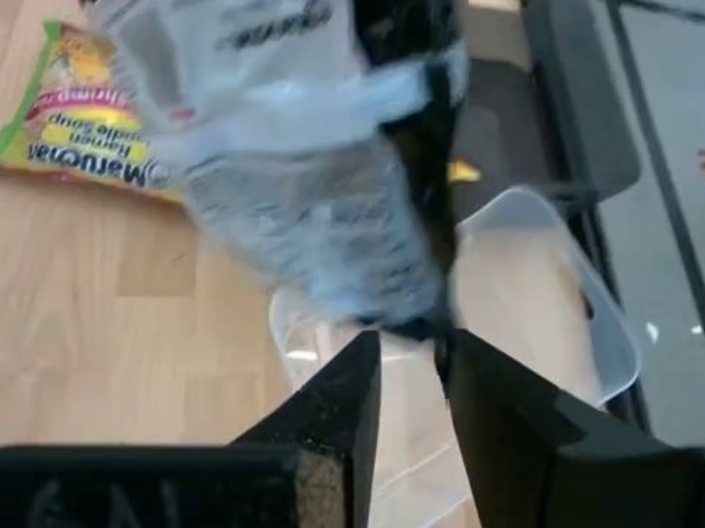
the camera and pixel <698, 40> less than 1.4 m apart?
no
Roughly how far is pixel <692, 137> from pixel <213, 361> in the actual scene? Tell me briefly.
I get 2.09 m.
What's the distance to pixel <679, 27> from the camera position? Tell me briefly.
Pixel <679, 27> sits about 2.04 m away.
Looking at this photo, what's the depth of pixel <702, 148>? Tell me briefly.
Around 1.75 m.
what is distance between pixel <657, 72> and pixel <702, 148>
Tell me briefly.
Straight line: 0.37 m.
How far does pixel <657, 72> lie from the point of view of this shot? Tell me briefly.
That's 1.88 m.
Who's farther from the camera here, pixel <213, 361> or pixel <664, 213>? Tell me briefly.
It's pixel <664, 213>.
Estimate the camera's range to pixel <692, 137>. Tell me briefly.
Approximately 1.77 m.
